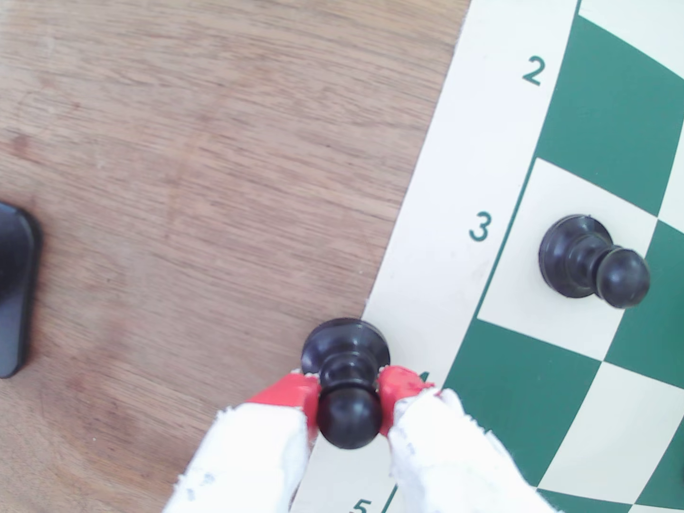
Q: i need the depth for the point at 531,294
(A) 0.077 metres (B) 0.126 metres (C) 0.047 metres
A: B
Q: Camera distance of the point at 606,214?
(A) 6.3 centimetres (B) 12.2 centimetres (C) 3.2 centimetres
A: B
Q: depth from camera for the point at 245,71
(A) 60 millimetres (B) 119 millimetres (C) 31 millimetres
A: B
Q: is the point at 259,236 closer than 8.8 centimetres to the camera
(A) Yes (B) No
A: B
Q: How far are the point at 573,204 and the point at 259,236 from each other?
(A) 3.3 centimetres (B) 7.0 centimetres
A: B
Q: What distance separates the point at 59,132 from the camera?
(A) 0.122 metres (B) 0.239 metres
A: A
